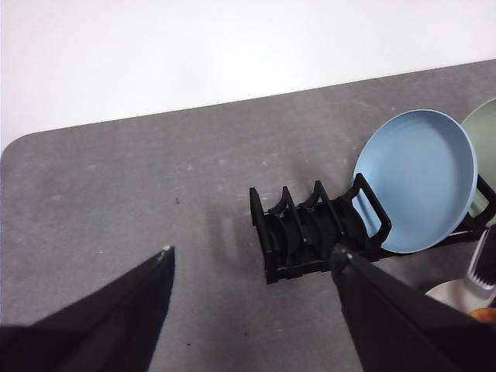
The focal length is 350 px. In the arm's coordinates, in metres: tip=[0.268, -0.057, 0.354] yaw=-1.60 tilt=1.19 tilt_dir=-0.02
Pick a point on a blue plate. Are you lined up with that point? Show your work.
Blue plate: pixel (417, 163)
Spot straight below the gripper: below the picture
Gap right in the picture ≈ 0.224 m
Gap up in the picture ≈ 0.313 m
Picture right, in the arm's axes = (cos(yaw), sin(yaw)) = (cos(-1.60), sin(-1.60)) = (-0.029, -1.000)
Picture up, in the arm's axes = (-sin(yaw), cos(yaw)) = (1.000, -0.029)
Move = gap right * picture right + gap up * picture up = 0.224 * (-0.029, -1.000) + 0.313 * (1.000, -0.029) = (0.307, -0.233) m
Target = tip + move = (0.268, -0.057) + (0.307, -0.233) = (0.575, -0.290) m
Distance to move = sqrt(0.307^2 + (-0.233)^2) = 0.385 m
Lined up (within 0.02 m)? 0.385 >= 0.02, so no
